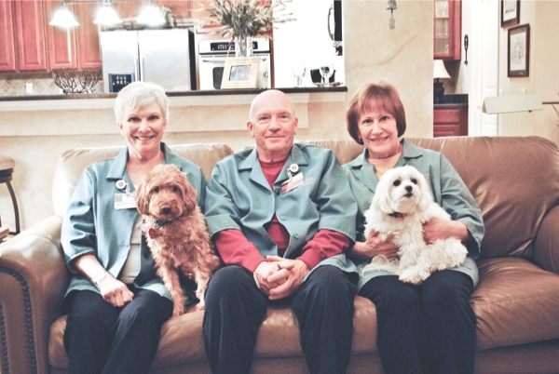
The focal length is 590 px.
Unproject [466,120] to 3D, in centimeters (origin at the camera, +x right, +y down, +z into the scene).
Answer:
(234, -84, 735)

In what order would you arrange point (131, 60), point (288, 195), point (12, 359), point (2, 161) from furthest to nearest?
point (131, 60), point (2, 161), point (288, 195), point (12, 359)

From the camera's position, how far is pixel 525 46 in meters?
5.09

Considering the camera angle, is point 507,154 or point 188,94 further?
point 188,94

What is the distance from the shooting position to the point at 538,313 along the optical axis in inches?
73.7

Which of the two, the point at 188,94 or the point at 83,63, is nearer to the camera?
the point at 188,94

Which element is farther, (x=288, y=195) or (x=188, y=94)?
(x=188, y=94)

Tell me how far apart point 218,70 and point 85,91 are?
2.62m

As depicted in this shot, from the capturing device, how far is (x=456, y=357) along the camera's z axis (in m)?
1.76

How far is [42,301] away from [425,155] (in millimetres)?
1462

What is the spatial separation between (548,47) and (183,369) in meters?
4.30

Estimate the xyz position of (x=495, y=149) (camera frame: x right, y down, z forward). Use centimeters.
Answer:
(92, -16, 250)

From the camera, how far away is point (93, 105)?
3.72 meters

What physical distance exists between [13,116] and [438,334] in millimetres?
3055

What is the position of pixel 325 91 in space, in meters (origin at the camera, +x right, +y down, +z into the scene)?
(0.30, -0.61, 3.77)

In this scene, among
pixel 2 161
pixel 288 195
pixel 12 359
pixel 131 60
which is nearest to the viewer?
pixel 12 359

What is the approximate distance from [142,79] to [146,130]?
16.6ft

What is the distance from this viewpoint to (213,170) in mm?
2279

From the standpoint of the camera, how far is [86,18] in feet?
22.8

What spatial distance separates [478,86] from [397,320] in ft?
19.1

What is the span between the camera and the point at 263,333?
1842mm

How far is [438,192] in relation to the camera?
7.29 feet

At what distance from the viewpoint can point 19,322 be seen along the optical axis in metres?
1.80
